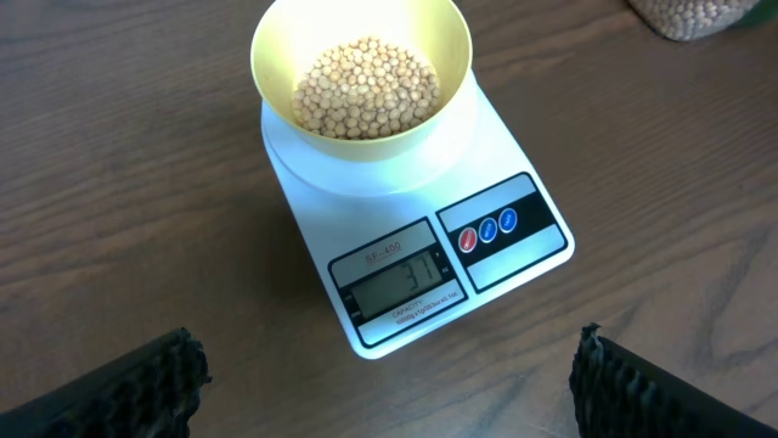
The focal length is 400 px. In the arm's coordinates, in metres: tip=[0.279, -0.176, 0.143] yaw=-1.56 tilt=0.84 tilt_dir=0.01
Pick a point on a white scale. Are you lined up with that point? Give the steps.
White scale: at (364, 213)
Going straight down, the gripper lands at: (388, 370)
Error right in the picture ≈ -0.016 m
Error up in the picture ≈ 0.089 m
Picture right, in the arm's axes = (cos(yaw), sin(yaw)) = (cos(-1.56), sin(-1.56)) = (0.011, -1.000)
Picture up, in the arm's axes = (-sin(yaw), cos(yaw)) = (1.000, 0.011)
Move = error right × picture right + error up × picture up = -0.016 × (0.011, -1.000) + 0.089 × (1.000, 0.011) = (0.089, 0.017) m
Goal = tip + move = (0.279, -0.176) + (0.089, 0.017) = (0.368, -0.159) m
Length of the move = √(0.089² + 0.017²) = 0.091 m
Lined up (within 0.02 m)? 0.091 ≥ 0.02, so no
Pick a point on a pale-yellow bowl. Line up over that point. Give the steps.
Pale-yellow bowl: at (362, 74)
Going straight down, the gripper lands at: (388, 370)
Error right in the picture ≈ -0.019 m
Error up in the picture ≈ 0.172 m
Picture right, in the arm's axes = (cos(yaw), sin(yaw)) = (cos(-1.56), sin(-1.56)) = (0.011, -1.000)
Picture up, in the arm's axes = (-sin(yaw), cos(yaw)) = (1.000, 0.011)
Move = error right × picture right + error up × picture up = -0.019 × (0.011, -1.000) + 0.172 × (1.000, 0.011) = (0.172, 0.021) m
Goal = tip + move = (0.279, -0.176) + (0.172, 0.021) = (0.451, -0.155) m
Length of the move = √(0.172² + 0.021²) = 0.173 m
Lined up to begin with (within 0.02 m)? 0.173 ≥ 0.02, so no
